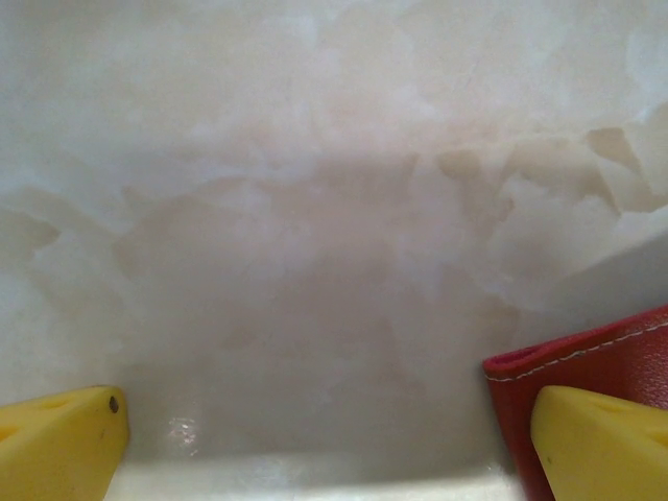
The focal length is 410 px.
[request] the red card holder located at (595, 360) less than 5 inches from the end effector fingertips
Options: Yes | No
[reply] Yes
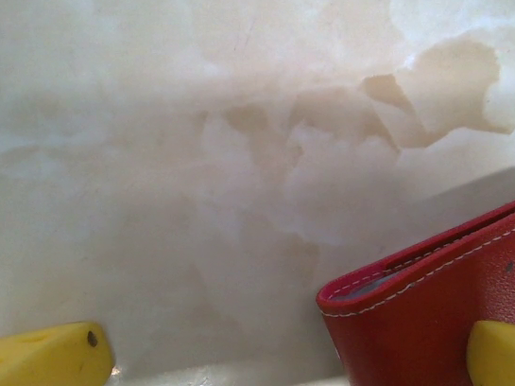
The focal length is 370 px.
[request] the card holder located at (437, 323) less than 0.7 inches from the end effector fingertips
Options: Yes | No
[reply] No
